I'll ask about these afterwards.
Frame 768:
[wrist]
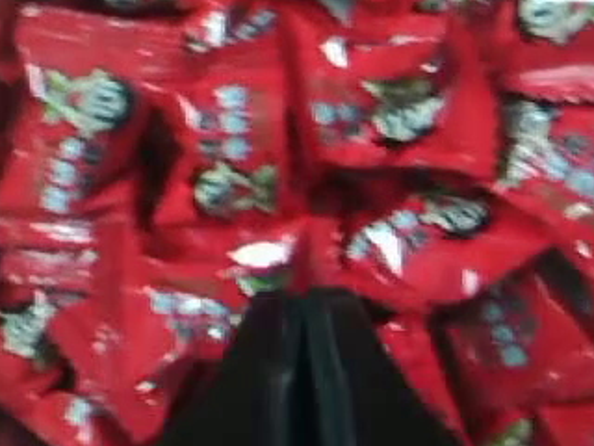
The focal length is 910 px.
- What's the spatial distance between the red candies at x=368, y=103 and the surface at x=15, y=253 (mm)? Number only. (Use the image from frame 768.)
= 74
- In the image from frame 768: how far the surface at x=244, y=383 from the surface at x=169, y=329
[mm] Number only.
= 71
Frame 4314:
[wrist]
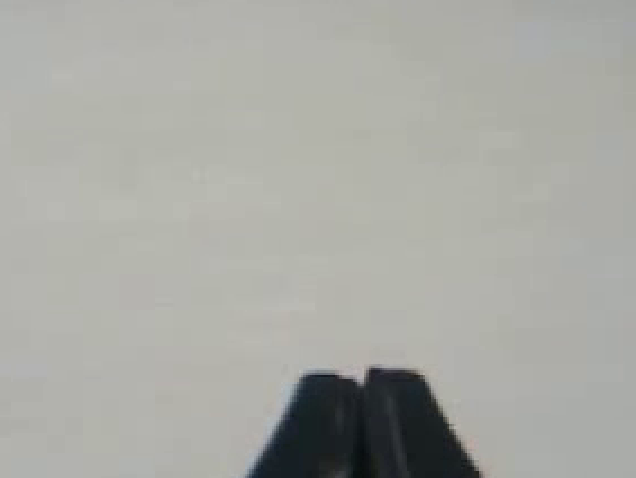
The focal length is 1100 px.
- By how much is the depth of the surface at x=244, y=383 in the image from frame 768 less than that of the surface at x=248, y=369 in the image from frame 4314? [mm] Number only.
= 300
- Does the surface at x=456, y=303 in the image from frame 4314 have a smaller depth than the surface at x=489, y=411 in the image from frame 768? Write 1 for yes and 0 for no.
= 0
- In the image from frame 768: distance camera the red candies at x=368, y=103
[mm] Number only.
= 150
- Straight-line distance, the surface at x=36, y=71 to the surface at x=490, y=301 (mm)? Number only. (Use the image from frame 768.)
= 92
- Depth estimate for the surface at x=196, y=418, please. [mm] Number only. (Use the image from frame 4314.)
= 374
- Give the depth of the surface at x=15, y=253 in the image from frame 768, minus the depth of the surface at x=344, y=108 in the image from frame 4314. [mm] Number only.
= -358
